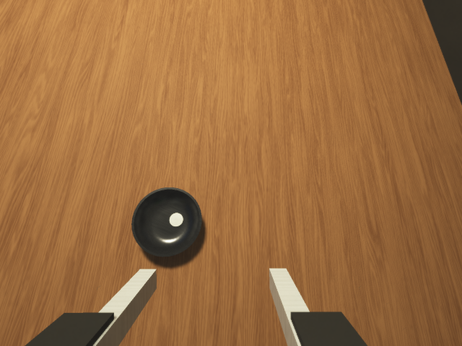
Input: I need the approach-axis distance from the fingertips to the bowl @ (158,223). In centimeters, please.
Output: 16.5 cm
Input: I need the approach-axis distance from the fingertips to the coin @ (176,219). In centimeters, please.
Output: 16.8 cm
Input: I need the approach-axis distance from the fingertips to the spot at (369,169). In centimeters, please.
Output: 24.6 cm
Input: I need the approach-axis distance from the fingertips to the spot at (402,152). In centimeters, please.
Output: 26.7 cm
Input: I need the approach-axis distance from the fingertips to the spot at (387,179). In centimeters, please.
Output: 24.5 cm
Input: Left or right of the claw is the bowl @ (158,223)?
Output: left
